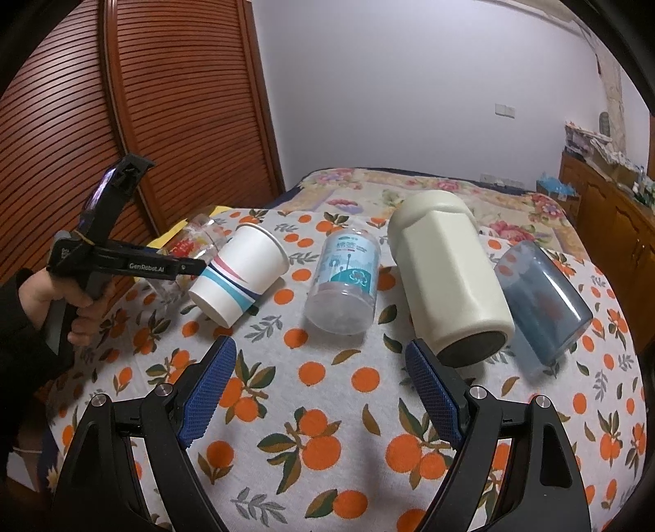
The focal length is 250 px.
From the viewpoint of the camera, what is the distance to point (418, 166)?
1756 millimetres

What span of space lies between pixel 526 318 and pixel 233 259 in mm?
254

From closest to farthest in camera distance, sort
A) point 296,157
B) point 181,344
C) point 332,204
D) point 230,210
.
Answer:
1. point 181,344
2. point 230,210
3. point 332,204
4. point 296,157

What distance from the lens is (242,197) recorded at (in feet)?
3.35

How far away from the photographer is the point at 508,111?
3.784ft

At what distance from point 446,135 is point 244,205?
1.53 m

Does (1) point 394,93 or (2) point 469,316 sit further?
(1) point 394,93

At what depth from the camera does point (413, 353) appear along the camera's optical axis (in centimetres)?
10.4

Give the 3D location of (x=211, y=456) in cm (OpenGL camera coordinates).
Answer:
(-7.6, -12.8, -12.5)

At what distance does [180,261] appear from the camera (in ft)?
0.74

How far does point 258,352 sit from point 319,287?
77 mm

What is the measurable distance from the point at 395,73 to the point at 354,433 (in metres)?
1.99

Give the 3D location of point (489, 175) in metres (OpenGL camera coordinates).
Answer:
(1.327, 0.754, -1.547)

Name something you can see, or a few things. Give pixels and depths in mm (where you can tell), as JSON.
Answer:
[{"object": "clear printed plastic cup", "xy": [346, 282]}, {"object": "cream mug", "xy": [446, 282], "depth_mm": 142}, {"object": "orange-print cloth", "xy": [327, 429], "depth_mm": 140}, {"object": "smoky blue tumbler", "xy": [540, 298]}, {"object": "wooden louvred door", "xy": [163, 114], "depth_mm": 564}]

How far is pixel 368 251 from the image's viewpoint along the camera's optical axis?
0.679 ft

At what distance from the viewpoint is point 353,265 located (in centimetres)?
18.8

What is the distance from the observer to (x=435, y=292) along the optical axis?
14.4 centimetres

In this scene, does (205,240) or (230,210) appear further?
(230,210)
